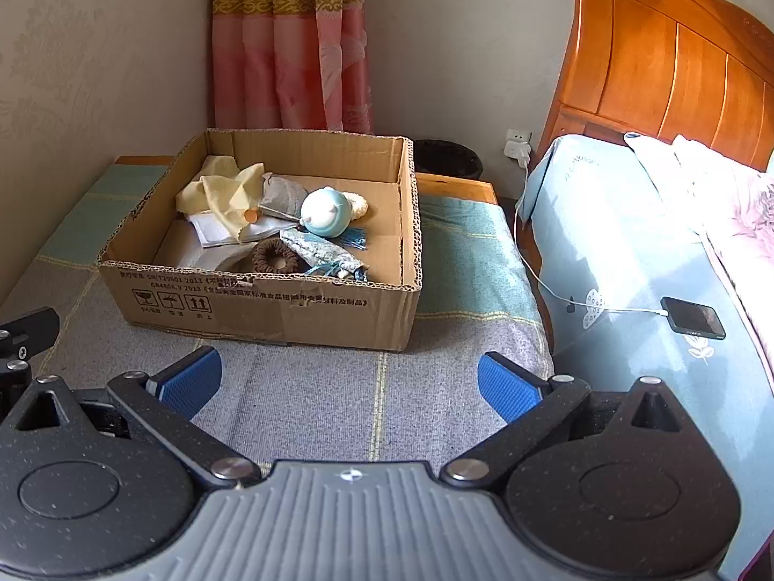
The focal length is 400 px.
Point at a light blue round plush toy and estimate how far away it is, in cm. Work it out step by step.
Position in the image: (326, 212)
Endpoints: (303, 202), (349, 223)
Size in pixels = √((349 - 303)² + (223 - 202)²) = 51 px
Physical size ≈ 4.8 cm
Distance = focal length · physical size / size in pixels = 400 · 4.8 / 51 = 37.6 cm
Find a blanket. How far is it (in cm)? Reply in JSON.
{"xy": [311, 396], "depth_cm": 29.0}
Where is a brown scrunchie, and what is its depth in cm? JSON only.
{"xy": [275, 257], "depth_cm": 36.7}
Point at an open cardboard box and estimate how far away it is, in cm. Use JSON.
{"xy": [257, 310], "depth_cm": 28.9}
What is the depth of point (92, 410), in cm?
7.4
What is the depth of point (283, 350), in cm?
31.7
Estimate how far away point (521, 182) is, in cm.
134.1
